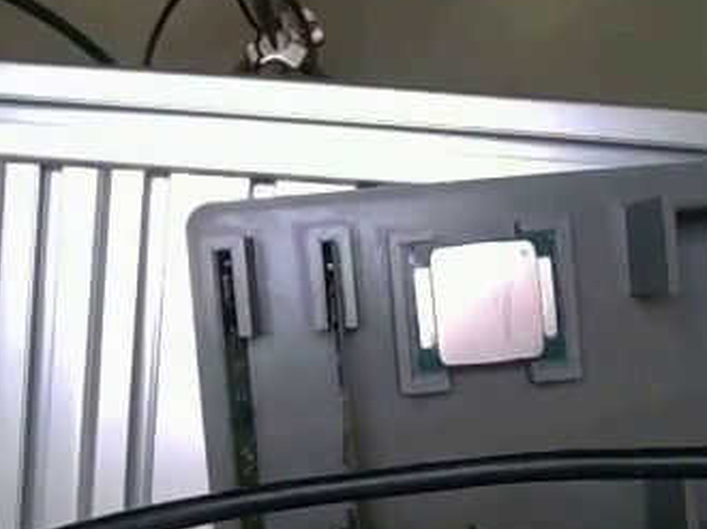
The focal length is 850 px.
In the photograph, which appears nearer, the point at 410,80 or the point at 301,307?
the point at 301,307

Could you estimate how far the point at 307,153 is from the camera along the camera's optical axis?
0.321 metres

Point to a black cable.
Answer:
(703, 465)

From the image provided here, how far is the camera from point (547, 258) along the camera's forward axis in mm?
302

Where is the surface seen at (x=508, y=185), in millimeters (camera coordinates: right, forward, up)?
(57, 313, 29)

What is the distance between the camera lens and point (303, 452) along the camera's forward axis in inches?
12.07

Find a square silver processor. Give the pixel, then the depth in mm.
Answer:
[489,303], 298 mm

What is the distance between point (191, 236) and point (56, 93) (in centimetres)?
7.4

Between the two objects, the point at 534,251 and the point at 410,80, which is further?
the point at 410,80

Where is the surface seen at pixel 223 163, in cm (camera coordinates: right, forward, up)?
(-4.8, 32.0, 3.7)

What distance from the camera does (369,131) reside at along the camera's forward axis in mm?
324

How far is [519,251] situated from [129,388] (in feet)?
0.502

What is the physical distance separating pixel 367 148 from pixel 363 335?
0.071m

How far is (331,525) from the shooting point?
0.302 metres

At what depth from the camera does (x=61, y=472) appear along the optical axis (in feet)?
1.033

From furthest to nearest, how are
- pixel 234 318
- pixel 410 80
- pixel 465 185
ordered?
pixel 410 80
pixel 465 185
pixel 234 318

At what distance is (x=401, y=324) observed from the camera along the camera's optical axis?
0.990 ft

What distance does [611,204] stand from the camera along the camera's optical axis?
0.314m

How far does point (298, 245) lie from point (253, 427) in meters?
0.069
